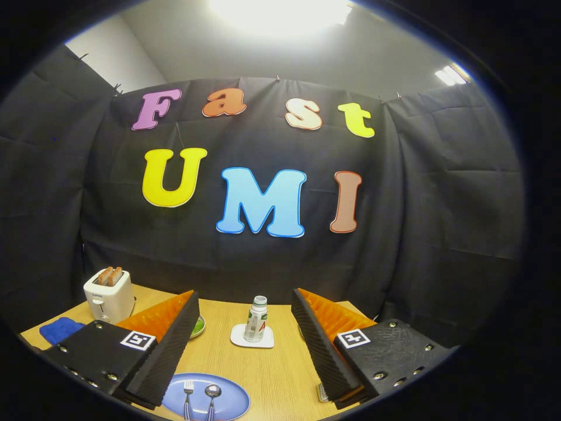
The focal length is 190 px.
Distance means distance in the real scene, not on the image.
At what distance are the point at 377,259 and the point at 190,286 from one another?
2.788 feet

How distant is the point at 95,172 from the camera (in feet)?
2.157

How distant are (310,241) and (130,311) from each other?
0.777 meters

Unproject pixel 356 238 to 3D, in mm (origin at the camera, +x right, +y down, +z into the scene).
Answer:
(343, 136, 801)

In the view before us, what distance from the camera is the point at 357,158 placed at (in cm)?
82.1

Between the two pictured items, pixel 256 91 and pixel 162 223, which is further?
pixel 256 91

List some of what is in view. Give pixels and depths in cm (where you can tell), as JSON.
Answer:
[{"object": "blue plate", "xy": [231, 403]}, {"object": "fork", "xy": [188, 393]}, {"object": "blue cloth", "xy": [61, 329]}, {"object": "white toaster", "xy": [108, 296], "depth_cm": 32.0}, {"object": "wooden tabletop", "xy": [272, 374]}, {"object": "white coaster", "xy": [266, 341], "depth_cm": 46.3}]

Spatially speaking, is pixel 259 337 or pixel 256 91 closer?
pixel 259 337

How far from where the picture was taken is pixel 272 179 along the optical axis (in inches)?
30.28

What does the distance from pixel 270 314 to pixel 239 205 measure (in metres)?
0.523

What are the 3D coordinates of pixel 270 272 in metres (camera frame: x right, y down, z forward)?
(-0.034, 0.294, 0.754)

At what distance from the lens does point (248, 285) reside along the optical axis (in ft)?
2.434

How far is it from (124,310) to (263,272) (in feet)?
1.858

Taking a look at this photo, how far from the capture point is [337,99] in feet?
2.743

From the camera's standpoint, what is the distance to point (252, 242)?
749 mm

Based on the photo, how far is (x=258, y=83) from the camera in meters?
0.791

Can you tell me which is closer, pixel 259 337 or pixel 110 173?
pixel 259 337

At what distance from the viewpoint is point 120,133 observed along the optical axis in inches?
27.04
